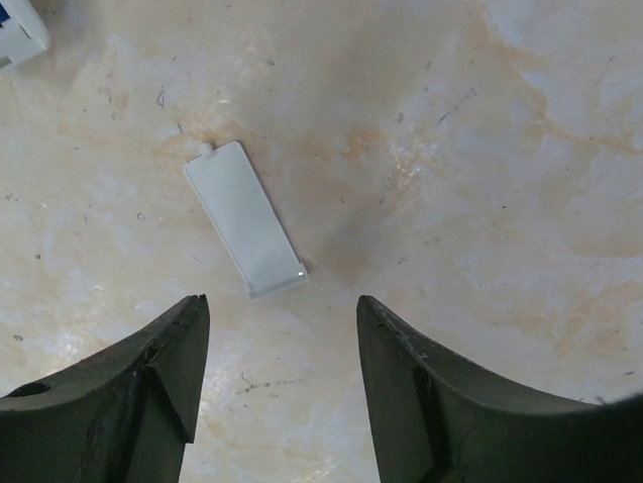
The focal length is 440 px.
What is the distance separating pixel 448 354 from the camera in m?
0.096

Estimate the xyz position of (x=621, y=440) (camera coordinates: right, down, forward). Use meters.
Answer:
(0.025, 0.016, 0.038)

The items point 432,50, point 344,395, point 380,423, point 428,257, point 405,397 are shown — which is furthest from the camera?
point 344,395

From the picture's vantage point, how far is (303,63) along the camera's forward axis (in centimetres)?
14.5

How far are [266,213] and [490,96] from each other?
0.289 feet

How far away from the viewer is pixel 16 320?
0.610ft

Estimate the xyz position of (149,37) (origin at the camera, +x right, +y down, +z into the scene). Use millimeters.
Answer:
(-57, -67, 141)

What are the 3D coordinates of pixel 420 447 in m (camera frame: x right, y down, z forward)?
(0.017, 0.037, 0.078)

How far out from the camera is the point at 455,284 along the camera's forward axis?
0.181 metres

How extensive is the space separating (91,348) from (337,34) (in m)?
0.168

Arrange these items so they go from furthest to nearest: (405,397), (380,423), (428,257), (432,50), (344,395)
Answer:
(344,395) → (428,257) → (432,50) → (380,423) → (405,397)

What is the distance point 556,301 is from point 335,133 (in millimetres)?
115

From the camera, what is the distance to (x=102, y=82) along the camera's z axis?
0.146m

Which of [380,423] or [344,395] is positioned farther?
[344,395]

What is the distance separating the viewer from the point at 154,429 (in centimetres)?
8.7

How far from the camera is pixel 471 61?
14.7 cm

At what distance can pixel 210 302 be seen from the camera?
0.183 metres

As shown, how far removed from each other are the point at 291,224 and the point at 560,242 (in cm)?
10.4

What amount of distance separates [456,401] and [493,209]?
11.7 cm

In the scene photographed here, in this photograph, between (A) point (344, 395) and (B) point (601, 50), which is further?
(A) point (344, 395)

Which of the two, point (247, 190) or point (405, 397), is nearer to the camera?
point (405, 397)

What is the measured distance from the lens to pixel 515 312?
0.187m

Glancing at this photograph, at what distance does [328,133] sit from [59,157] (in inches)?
3.97
